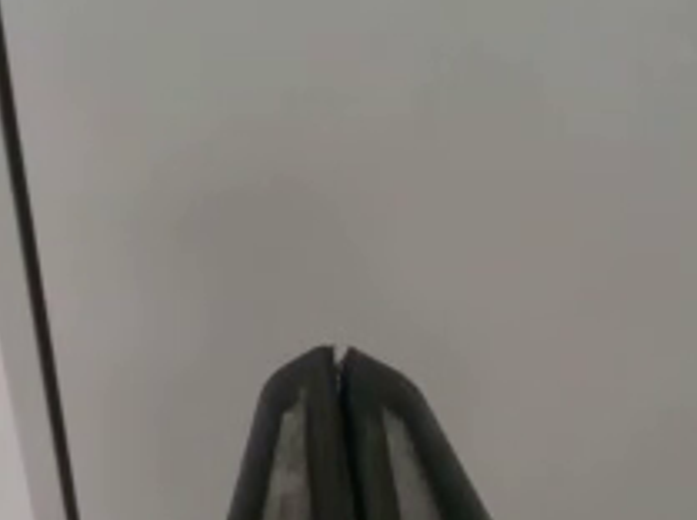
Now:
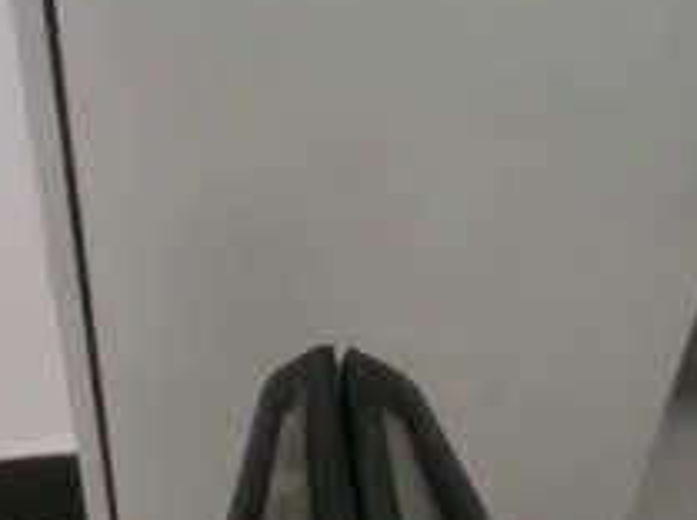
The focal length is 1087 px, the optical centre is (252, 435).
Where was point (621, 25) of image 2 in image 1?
out of view
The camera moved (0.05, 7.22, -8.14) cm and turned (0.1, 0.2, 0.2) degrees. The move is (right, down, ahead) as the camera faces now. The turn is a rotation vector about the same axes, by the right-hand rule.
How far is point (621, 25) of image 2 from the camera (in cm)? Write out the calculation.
In image 1: out of view, so can't triangulate
Depth ≈ 37.0 cm
